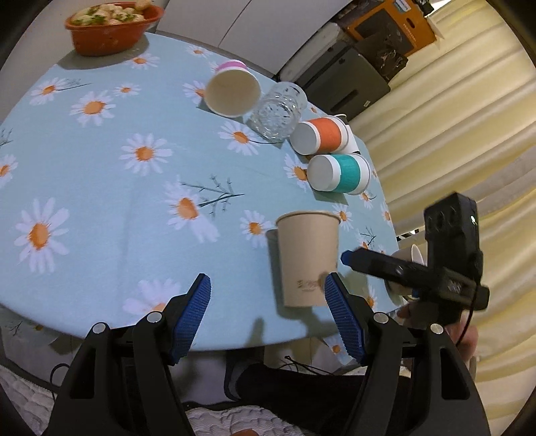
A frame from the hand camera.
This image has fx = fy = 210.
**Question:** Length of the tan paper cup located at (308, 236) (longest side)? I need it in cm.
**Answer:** Approx. 8.7 cm.

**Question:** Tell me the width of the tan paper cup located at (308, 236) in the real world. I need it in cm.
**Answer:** Approx. 5.5 cm.

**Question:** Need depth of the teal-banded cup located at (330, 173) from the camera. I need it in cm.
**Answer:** Approx. 27.5 cm.

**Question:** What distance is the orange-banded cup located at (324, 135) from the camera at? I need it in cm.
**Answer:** Approx. 29.7 cm.

